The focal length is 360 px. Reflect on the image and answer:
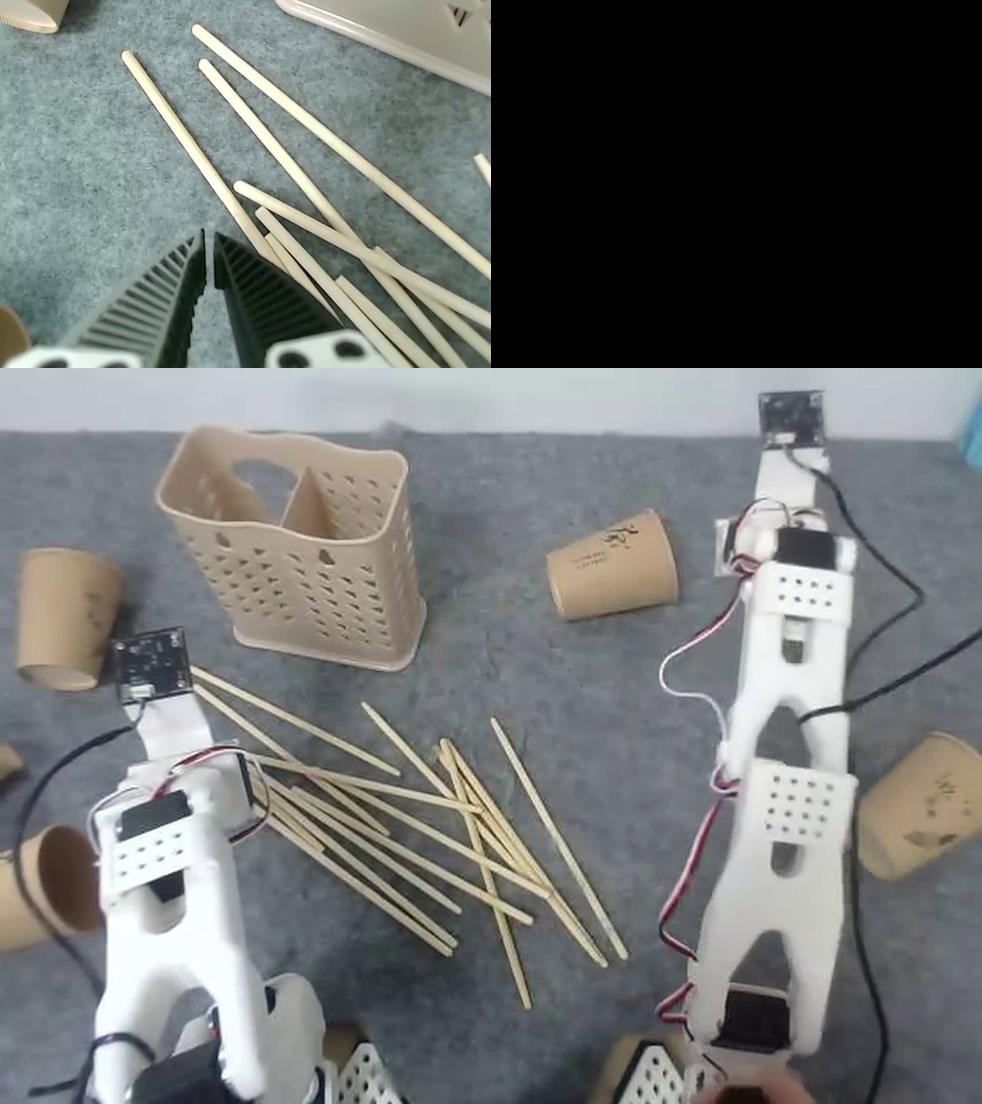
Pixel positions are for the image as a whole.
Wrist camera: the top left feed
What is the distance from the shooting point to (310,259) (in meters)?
0.156

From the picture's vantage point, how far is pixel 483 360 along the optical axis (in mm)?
146

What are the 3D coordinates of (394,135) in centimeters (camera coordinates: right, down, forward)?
(6.8, -2.2, 16.6)

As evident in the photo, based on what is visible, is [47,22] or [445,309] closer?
[445,309]

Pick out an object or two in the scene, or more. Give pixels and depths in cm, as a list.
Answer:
- chopsticks [231, 205]: 16.3 cm

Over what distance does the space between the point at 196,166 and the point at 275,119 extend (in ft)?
0.140

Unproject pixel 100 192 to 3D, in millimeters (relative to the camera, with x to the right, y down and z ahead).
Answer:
(-67, 4, 169)

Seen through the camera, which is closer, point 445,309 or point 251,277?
point 251,277

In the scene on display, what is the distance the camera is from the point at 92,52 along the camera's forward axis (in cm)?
18.0

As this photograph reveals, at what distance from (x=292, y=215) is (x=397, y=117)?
67 millimetres

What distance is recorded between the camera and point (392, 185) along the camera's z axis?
159 mm

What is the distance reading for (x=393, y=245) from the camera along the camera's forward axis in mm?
158

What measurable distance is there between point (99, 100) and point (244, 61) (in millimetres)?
73

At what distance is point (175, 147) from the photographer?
0.559 ft

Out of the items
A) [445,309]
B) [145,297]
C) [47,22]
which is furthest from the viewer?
[47,22]

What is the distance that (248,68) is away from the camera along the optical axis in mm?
173

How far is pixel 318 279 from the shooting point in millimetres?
154

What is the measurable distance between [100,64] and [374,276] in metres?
0.161
